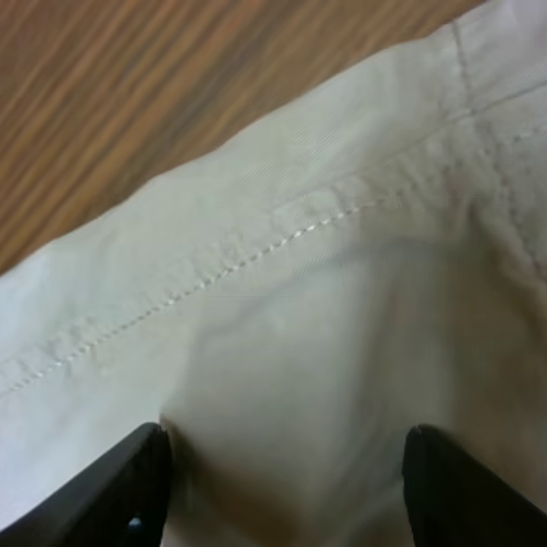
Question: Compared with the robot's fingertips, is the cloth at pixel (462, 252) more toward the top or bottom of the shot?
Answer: The cloth at pixel (462, 252) is closer to the top edge than the robot's fingertips.

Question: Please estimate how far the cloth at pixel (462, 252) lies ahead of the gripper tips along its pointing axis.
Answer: 1.6 cm in the pointing direction.

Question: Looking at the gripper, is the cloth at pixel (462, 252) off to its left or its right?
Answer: For the cloth at pixel (462, 252), it's right.

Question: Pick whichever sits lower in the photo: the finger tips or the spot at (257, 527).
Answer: The spot at (257, 527) is lower in the photo.

